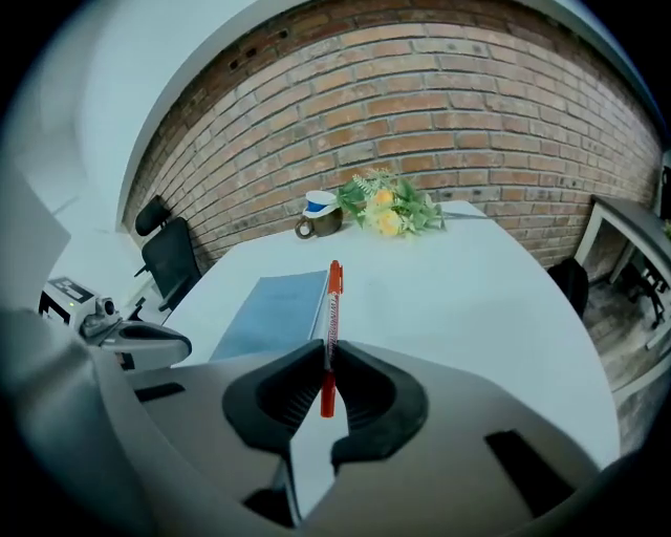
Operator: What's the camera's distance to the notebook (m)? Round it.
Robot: 0.23 meters.
